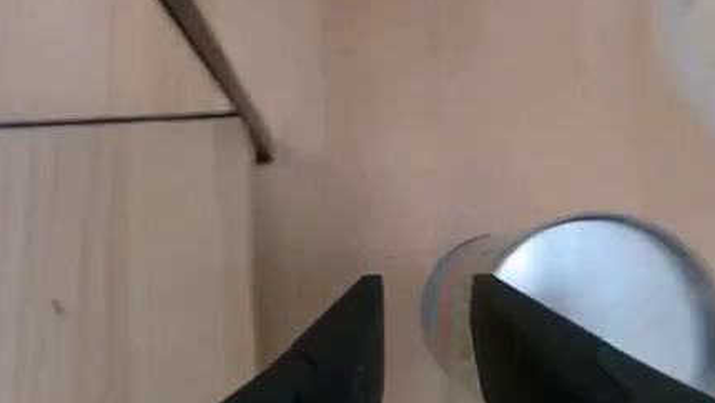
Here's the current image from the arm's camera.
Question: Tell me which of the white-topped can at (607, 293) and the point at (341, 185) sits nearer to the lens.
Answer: The white-topped can at (607, 293).

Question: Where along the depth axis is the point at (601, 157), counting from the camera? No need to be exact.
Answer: 24 cm.

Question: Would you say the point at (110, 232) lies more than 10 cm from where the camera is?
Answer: Yes.

